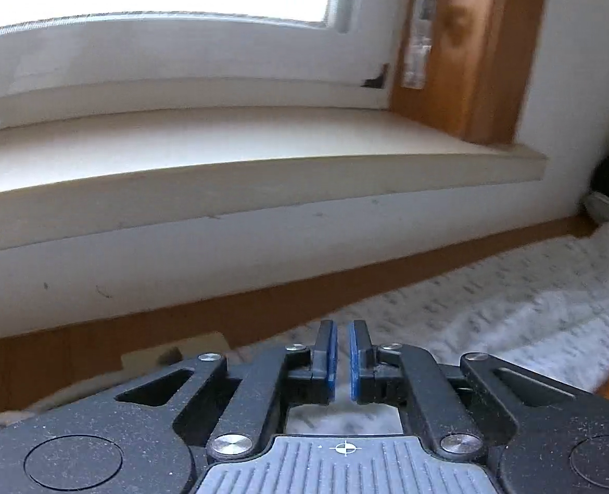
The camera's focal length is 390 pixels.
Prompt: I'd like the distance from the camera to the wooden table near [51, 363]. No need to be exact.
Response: The camera is 0.19 m from the wooden table near [51, 363].

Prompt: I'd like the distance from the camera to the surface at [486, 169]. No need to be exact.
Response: The camera is 0.29 m from the surface at [486, 169].

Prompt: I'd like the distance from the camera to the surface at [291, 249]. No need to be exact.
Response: The camera is 0.28 m from the surface at [291, 249].

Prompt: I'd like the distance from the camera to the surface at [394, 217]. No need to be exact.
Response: The camera is 0.32 m from the surface at [394, 217].

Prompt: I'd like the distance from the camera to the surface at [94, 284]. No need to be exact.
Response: The camera is 0.22 m from the surface at [94, 284].

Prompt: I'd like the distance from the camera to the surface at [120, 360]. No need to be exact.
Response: The camera is 0.21 m from the surface at [120, 360].

